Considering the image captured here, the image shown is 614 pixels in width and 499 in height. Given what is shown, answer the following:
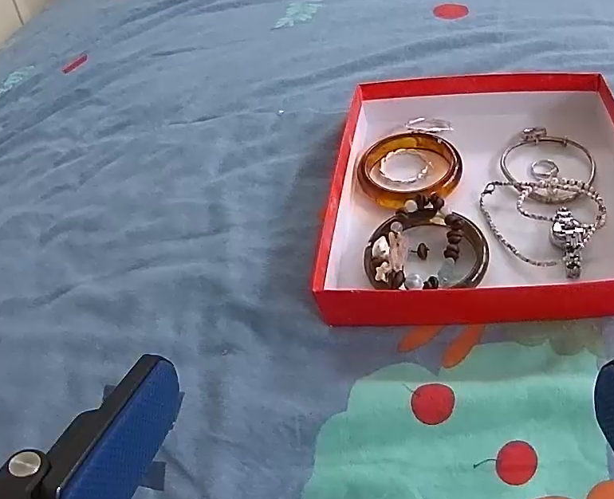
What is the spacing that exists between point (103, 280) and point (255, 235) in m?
0.127

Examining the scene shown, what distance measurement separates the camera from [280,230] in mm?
338

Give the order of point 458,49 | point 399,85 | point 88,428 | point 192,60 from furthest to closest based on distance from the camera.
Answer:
1. point 192,60
2. point 458,49
3. point 399,85
4. point 88,428

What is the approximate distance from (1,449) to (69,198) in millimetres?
244

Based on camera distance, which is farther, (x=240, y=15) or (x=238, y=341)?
(x=240, y=15)

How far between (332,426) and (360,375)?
0.110ft

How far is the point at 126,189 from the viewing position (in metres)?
0.417

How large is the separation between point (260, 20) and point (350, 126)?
0.345m

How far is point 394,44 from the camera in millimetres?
489

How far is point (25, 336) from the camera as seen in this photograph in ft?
1.102

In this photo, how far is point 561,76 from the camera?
33.2 centimetres

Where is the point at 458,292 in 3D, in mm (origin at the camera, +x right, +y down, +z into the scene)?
(77, 23, 241)

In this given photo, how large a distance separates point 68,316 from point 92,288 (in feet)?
0.097

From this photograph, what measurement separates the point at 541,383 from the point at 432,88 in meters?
0.251

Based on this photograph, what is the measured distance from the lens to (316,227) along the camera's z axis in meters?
0.335

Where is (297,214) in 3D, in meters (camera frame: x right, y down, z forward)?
(-0.007, -0.025, 0.344)

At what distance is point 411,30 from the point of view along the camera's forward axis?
506 millimetres

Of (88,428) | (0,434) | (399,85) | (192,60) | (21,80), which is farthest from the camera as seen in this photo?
(21,80)

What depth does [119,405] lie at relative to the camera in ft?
0.300

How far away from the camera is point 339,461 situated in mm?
229

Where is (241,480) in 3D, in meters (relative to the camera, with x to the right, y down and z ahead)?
(-0.038, 0.121, 0.237)

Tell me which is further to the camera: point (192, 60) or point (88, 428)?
point (192, 60)

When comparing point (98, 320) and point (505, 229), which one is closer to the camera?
point (505, 229)
